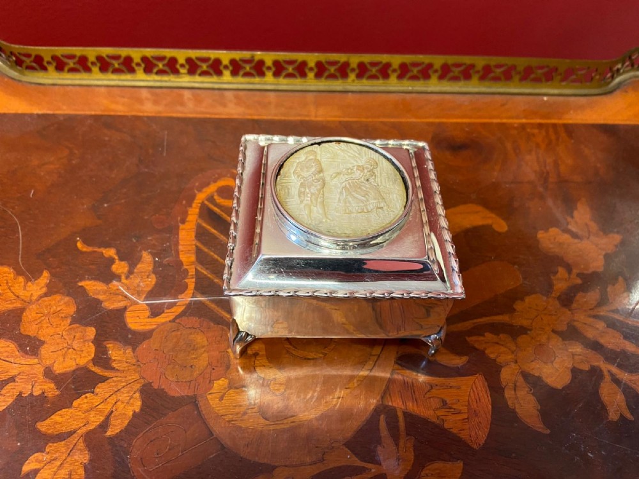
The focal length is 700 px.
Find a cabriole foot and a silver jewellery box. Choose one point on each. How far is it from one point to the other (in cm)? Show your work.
Cabriole foot: pixel (239, 339), depth ≈ 28.1 cm
Silver jewellery box: pixel (338, 242), depth ≈ 26.0 cm
Gap in the image plane ≈ 5.6 cm
Depth gap = 28.1 - 26.0 = 2.1 cm
Straight-line distance = sqrt(gap in the image plane^2 + depth gap^2) = sqrt(5.6^2 + 2.1^2) = 6.0 cm
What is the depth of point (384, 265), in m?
0.262
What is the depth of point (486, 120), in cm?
37.2
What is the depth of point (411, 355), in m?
0.291
